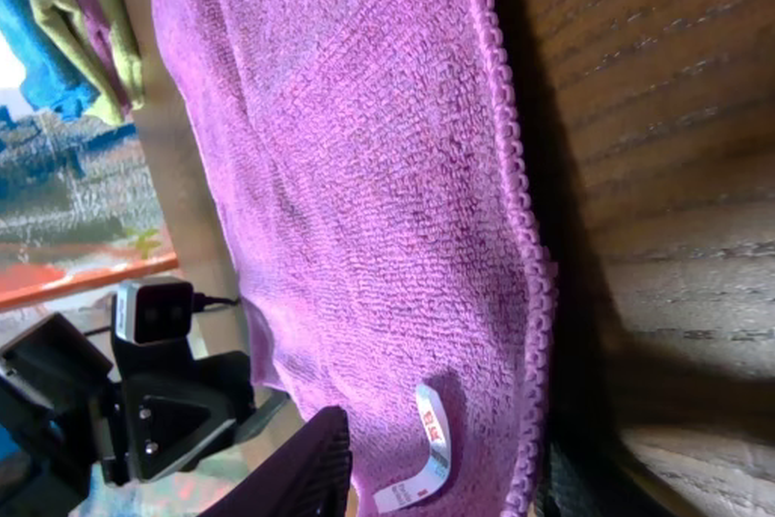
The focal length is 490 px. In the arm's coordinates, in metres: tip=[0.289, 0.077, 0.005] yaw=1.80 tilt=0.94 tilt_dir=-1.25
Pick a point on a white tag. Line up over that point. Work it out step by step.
White tag: pixel (407, 492)
Going straight down, the gripper lands at: (489, 411)
Gap right in the picture ≈ -0.016 m
Gap up in the picture ≈ -0.036 m
Picture right, in the arm's axes = (cos(yaw), sin(yaw)) = (cos(1.80), sin(1.80)) = (-0.227, 0.974)
Picture up, in the arm's axes = (-sin(yaw), cos(yaw)) = (-0.974, -0.227)
Move = gap right · picture right + gap up · picture up = -0.016 · (-0.227, 0.974) + (-0.036) · (-0.974, -0.227) = (0.039, -0.007) m
Target = tip + move = (0.289, 0.077) + (0.039, -0.007) = (0.328, 0.070) m
Length of the move = √(0.039² + (-0.007)²) = 0.040 m
Lined up before the move (within 0.02 m)? 0.040 ≥ 0.02, so no
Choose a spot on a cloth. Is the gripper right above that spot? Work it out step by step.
Cloth: pixel (347, 91)
Going straight down, the gripper lands at: (489, 411)
Gap right in the picture ≈ -0.061 m
Gap up in the picture ≈ 0.054 m
Picture right, in the arm's axes = (cos(yaw), sin(yaw)) = (cos(1.80), sin(1.80)) = (-0.227, 0.974)
Picture up, in the arm's axes = (-sin(yaw), cos(yaw)) = (-0.974, -0.227)
Move = gap right · picture right + gap up · picture up = -0.061 · (-0.227, 0.974) + 0.054 · (-0.974, -0.227) = (-0.039, -0.072) m
Target = tip + move = (0.289, 0.077) + (-0.039, -0.072) = (0.250, 0.005) m
Length of the move = √((-0.039)² + (-0.072)²) = 0.082 m
Lined up (within 0.02 m)? 0.082 ≥ 0.02, so no
